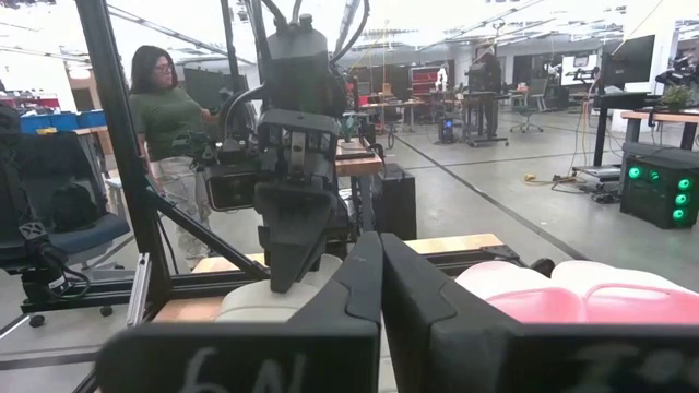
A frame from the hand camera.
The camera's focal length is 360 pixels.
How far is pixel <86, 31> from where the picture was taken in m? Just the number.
0.58

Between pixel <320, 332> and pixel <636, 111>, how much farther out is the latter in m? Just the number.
2.87

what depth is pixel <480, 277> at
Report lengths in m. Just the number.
0.34

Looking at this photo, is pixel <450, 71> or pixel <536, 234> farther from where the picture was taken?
pixel <450, 71>

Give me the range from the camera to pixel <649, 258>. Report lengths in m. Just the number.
2.26

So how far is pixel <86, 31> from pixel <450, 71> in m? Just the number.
5.21

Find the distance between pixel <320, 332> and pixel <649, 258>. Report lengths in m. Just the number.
2.97

